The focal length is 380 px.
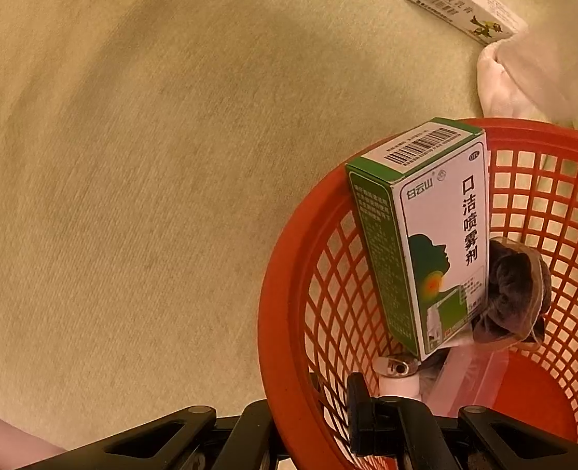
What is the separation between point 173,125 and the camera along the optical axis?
0.199 metres

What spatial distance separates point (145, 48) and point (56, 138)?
6.9cm

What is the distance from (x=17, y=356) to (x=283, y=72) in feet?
0.736

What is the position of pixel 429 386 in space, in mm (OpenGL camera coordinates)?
(83, -88, -206)

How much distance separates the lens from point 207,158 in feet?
0.676

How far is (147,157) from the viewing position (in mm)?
195

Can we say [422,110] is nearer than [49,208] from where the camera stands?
No

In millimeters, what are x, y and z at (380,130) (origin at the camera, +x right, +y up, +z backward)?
(58, 68, -241)

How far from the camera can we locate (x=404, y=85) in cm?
24.8

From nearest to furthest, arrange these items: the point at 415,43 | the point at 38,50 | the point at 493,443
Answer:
the point at 493,443
the point at 38,50
the point at 415,43

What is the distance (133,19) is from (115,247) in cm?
13.2

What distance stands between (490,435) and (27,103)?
0.793 feet

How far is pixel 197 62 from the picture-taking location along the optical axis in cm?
20.3

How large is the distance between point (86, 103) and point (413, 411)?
206 millimetres

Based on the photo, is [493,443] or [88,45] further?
[88,45]

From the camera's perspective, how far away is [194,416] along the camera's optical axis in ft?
0.251

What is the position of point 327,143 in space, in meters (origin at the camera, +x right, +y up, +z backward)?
(0.022, 0.056, -0.230)

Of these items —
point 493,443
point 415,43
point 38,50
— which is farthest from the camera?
point 415,43

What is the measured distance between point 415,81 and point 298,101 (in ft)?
0.298

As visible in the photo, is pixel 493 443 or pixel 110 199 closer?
pixel 493 443

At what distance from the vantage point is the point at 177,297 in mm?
200

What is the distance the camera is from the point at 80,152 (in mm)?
182

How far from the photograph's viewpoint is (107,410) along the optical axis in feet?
0.614
